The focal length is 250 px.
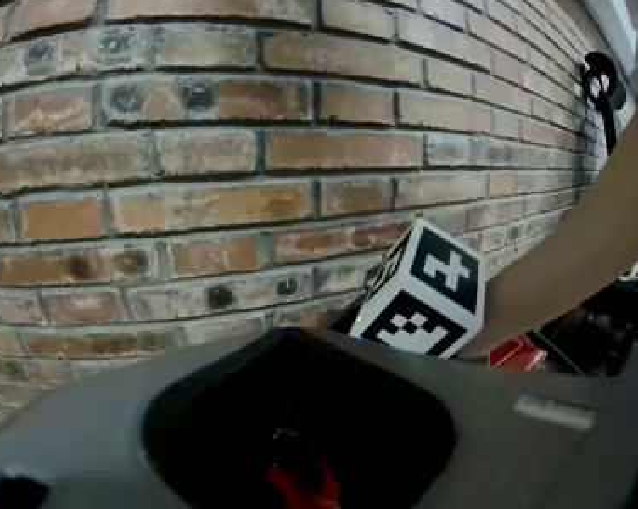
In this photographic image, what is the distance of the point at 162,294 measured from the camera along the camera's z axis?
0.279 metres

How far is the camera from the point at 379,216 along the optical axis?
364mm

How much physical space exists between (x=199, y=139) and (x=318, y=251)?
0.204 meters

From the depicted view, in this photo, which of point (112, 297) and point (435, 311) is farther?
point (112, 297)

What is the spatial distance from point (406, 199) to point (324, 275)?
0.541ft

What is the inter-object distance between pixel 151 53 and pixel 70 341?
382 millimetres

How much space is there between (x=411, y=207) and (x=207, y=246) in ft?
0.974

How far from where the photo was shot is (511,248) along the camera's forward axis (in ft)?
1.876

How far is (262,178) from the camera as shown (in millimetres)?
276

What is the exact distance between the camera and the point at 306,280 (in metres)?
0.353

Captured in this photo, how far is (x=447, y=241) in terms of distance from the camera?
0.187 m

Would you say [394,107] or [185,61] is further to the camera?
[394,107]

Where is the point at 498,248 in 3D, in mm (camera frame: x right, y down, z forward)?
(406, -1, 540)

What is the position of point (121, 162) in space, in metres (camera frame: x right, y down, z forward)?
(-0.205, -0.091, 0.206)

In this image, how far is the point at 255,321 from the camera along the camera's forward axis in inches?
13.66

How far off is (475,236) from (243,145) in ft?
1.529

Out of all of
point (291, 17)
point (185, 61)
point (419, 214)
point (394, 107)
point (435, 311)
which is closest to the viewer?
point (435, 311)

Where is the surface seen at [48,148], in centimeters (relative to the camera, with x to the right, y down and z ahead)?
(-28.3, -10.1, 16.4)

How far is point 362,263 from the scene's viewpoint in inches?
15.06

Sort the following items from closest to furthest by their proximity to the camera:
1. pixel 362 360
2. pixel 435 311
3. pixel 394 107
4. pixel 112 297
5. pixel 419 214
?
1. pixel 362 360
2. pixel 435 311
3. pixel 112 297
4. pixel 394 107
5. pixel 419 214

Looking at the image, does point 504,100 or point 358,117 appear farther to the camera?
point 504,100

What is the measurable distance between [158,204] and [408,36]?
1.314 feet

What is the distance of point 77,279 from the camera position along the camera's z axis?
22.9 centimetres
